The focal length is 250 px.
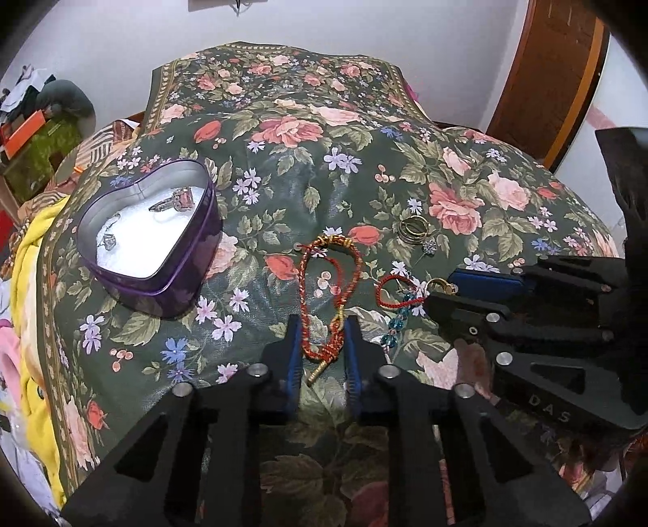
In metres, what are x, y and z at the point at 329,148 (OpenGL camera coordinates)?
(0.004, 0.087, -0.180)

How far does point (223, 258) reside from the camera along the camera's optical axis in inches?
5.43

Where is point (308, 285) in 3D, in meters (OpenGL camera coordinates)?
(-0.008, -0.013, -0.133)

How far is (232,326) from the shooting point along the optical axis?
11.5 cm

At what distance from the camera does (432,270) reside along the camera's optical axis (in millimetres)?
153

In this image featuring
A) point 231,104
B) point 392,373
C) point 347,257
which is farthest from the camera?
point 231,104

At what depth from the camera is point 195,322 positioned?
11.3 cm

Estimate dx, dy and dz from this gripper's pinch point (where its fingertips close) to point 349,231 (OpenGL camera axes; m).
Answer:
(0.017, 0.055, -0.038)

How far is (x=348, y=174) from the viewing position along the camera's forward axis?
0.179m

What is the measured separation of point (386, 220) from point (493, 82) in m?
2.313

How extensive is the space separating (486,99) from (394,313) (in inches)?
94.32

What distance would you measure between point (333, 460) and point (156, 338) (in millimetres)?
103

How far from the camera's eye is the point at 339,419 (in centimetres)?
9.3

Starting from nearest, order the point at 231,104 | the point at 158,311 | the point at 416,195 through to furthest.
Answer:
the point at 158,311 → the point at 416,195 → the point at 231,104

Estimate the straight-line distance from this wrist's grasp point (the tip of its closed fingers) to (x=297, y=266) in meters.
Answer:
0.037

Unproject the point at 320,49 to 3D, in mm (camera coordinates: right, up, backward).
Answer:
(-23, 1203, -1039)

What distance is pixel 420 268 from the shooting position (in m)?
0.153

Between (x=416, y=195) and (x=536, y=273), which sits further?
(x=416, y=195)

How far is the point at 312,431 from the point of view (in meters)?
0.089

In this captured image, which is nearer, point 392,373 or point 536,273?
point 392,373

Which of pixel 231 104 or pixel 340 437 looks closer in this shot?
pixel 340 437

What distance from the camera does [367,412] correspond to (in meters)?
0.063

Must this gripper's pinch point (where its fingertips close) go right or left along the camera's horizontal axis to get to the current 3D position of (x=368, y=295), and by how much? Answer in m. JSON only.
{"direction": "right", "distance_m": 0.024}

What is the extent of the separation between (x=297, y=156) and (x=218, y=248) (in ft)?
0.294

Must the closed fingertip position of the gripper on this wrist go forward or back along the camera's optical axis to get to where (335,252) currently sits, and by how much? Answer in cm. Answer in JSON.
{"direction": "forward", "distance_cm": 2.1}

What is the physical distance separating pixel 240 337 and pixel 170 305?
40 millimetres

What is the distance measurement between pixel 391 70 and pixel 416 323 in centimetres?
83.2
